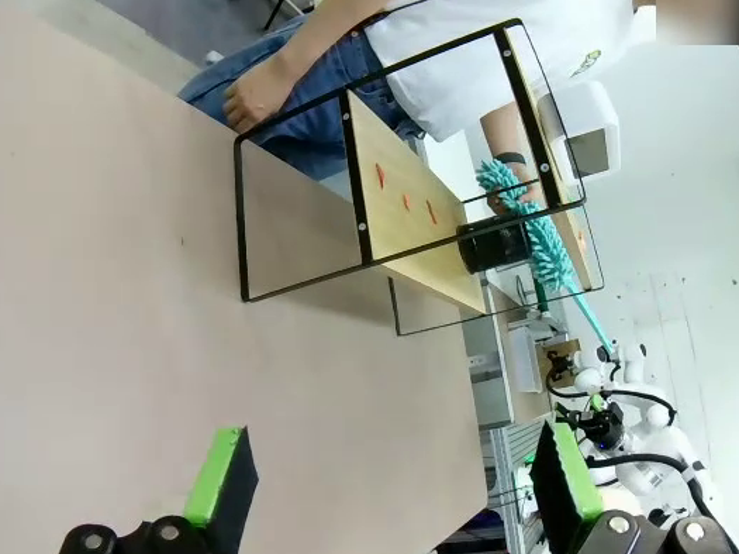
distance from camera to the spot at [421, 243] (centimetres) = 61
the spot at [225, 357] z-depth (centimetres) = 50
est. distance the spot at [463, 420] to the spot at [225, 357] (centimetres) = 71
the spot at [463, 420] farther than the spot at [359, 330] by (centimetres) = 30
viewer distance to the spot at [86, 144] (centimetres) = 41
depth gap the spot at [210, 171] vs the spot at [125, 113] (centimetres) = 10
